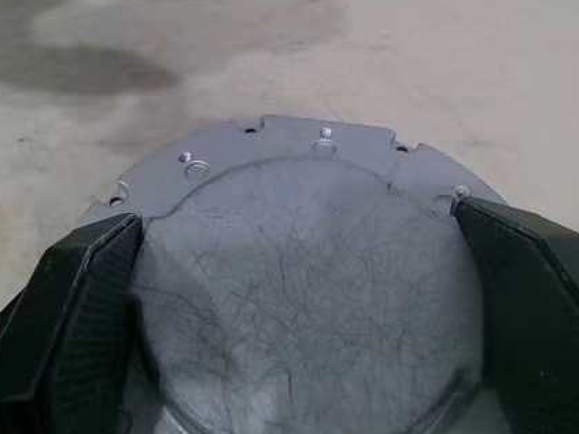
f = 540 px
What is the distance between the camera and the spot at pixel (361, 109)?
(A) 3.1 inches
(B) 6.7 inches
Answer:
(B)
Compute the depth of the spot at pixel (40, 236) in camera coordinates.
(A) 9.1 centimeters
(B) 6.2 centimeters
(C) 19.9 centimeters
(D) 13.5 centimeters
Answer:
(D)
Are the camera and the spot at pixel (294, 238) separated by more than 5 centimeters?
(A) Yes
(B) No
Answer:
(A)
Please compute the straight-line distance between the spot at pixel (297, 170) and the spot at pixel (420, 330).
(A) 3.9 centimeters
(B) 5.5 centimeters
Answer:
(A)
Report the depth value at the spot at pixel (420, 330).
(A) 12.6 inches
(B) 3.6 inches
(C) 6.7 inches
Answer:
(B)
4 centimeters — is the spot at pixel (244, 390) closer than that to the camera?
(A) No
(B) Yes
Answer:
(A)
